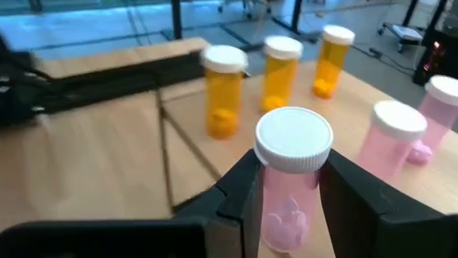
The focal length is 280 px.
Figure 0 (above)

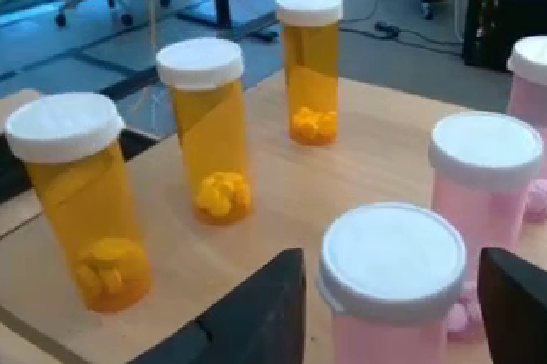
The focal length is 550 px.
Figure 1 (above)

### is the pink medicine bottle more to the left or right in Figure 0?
right

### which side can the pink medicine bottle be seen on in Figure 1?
right

